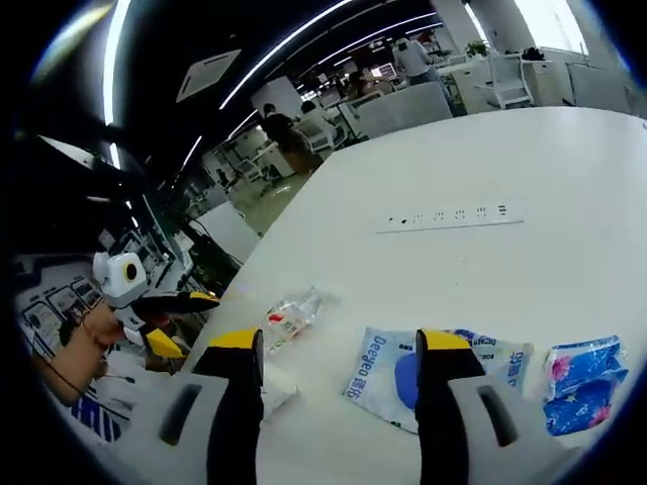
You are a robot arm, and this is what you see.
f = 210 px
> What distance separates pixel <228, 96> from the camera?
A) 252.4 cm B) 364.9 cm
B) 364.9 cm
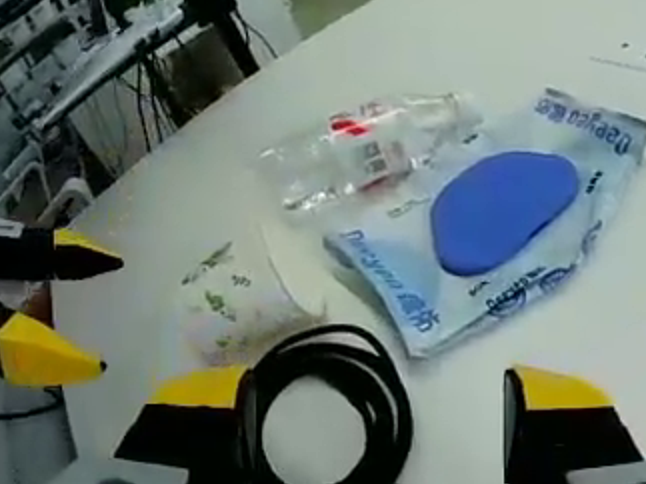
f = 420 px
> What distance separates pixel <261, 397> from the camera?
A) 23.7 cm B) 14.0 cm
A) 23.7 cm
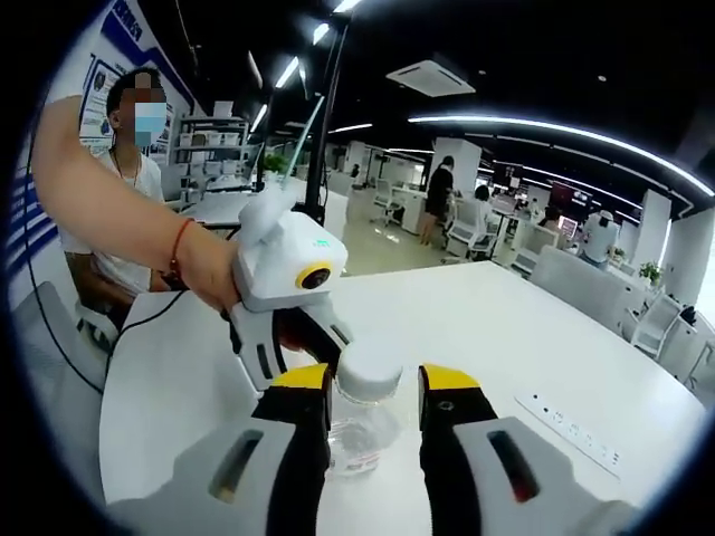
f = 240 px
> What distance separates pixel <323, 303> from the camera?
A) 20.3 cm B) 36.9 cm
A) 20.3 cm
